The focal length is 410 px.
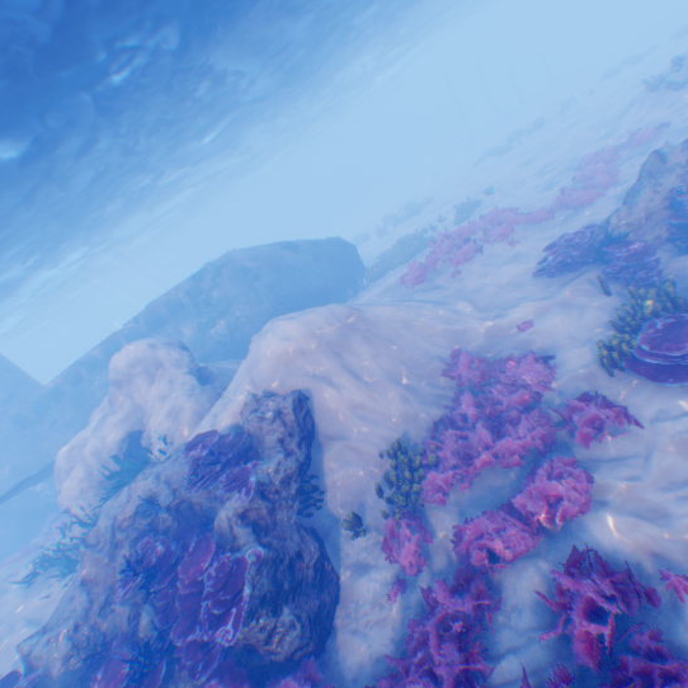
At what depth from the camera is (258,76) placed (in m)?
20.6

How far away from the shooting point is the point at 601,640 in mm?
5379

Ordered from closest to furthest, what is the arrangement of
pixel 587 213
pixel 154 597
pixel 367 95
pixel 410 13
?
pixel 154 597, pixel 587 213, pixel 410 13, pixel 367 95

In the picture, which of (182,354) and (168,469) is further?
(182,354)

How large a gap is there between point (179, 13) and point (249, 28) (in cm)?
455

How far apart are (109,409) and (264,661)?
13.1m

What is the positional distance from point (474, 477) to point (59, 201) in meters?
20.9

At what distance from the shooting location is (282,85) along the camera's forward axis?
979 inches

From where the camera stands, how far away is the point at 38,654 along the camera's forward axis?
8349mm

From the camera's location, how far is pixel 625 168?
57.2ft

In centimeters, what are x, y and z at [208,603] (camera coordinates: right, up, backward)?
(-236, -450, -705)

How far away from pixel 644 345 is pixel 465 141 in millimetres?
60005

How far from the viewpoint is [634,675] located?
15.6 ft

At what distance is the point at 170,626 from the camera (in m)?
7.62

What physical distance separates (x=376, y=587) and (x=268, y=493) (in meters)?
2.79

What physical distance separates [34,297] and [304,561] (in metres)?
37.6

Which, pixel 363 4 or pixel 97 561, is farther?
pixel 363 4

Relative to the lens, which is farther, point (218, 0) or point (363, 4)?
point (363, 4)

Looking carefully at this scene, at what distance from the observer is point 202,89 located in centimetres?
1748

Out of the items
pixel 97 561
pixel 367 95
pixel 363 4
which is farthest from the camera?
pixel 367 95

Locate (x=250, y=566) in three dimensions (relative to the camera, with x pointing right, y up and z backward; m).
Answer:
(-1.64, -3.87, -7.08)

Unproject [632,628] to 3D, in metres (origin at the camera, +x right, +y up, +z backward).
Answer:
(3.59, -3.55, -5.23)

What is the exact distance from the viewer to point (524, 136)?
1387 inches
